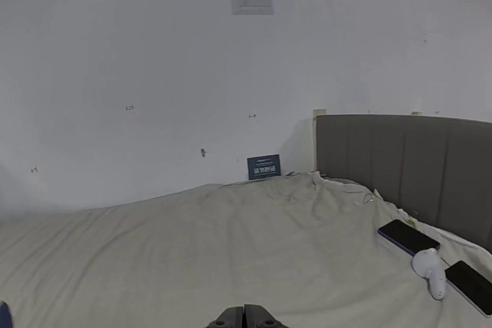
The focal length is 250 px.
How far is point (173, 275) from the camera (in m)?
0.524
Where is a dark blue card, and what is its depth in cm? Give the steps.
Location: (262, 166)
Opposite edges: (248, 169), (279, 165)
Size in the image = √((279 − 248)² + (169 − 165)²) = 31 px
Real size ≈ 17.2 cm
Depth = focal length × real size / size in the image = 250 × 17.2 / 31 = 138.7 cm
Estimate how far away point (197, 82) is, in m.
1.109
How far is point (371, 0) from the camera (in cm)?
111.6
